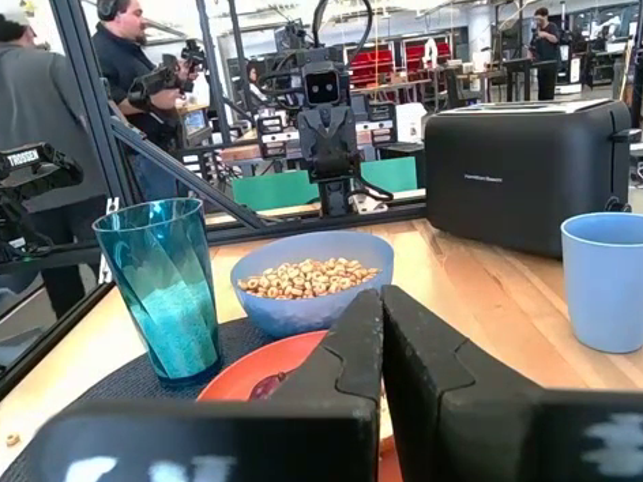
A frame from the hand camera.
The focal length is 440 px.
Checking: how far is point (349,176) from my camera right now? About 74.7 centimetres.
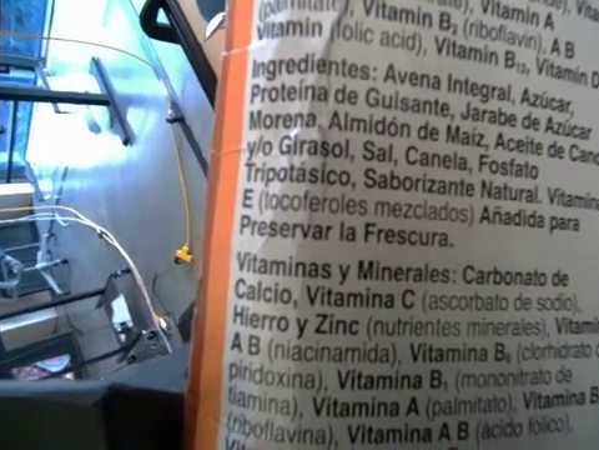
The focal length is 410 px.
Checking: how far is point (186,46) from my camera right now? About 64.5 centimetres.
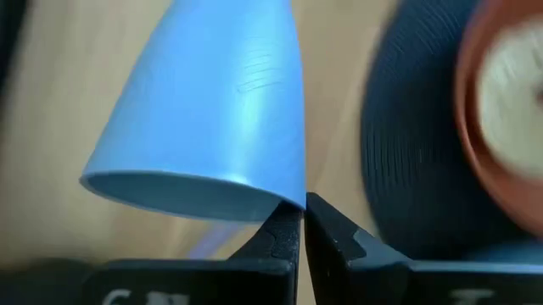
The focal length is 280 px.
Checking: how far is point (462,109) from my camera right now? About 16.9 centimetres.
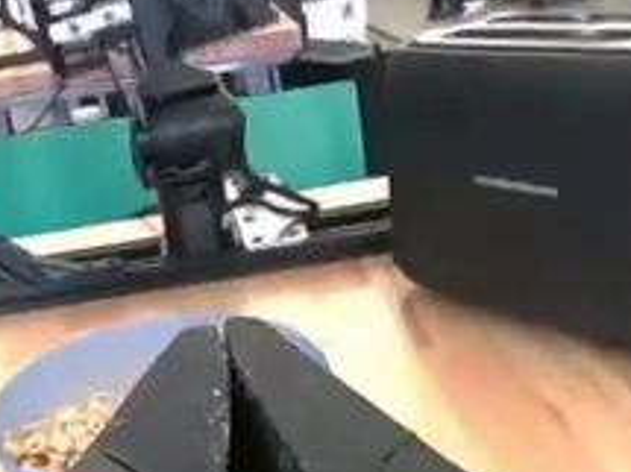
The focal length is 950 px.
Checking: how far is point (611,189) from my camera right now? About 56.6 centimetres.
